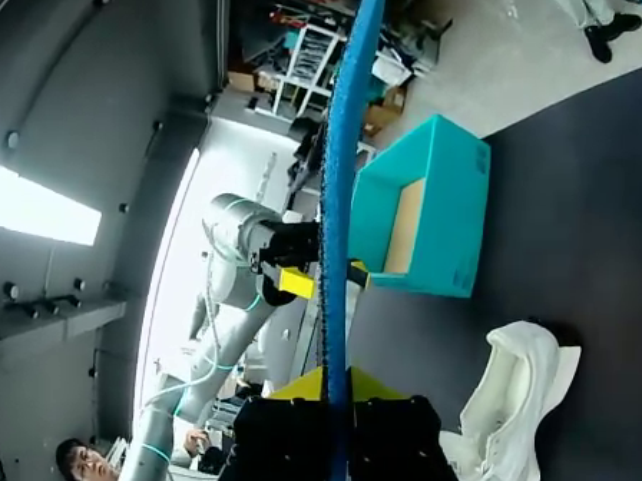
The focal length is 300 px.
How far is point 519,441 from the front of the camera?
0.206m

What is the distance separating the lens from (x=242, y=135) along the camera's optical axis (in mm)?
4820

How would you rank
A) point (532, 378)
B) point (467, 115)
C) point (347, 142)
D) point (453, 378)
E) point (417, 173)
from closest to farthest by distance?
point (347, 142) < point (532, 378) < point (453, 378) < point (417, 173) < point (467, 115)

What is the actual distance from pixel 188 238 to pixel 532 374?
16.084ft

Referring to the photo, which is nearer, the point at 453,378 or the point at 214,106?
the point at 453,378

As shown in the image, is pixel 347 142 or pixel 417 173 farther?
pixel 417 173

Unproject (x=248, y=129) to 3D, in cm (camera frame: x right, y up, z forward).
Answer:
(-125.5, 191.3, 484.5)

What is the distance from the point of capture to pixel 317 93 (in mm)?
4282

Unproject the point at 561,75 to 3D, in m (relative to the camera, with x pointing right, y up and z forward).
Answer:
(1.265, 0.930, 1.051)

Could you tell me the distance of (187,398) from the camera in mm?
631

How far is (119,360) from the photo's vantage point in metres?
4.049

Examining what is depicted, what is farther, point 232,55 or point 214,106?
point 214,106

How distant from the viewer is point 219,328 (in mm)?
619

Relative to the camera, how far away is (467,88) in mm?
1980

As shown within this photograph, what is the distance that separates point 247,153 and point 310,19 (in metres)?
2.656

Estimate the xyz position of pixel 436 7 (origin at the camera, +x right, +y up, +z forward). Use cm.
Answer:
(146.0, 315.7, 291.8)

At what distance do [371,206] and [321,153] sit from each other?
104.41 inches

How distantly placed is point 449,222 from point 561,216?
183 mm

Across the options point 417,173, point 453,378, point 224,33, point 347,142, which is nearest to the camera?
point 347,142

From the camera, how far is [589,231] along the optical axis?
0.266 metres

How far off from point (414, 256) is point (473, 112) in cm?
196.2

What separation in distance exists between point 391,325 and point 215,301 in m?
0.408

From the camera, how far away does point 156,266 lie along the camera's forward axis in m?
4.315
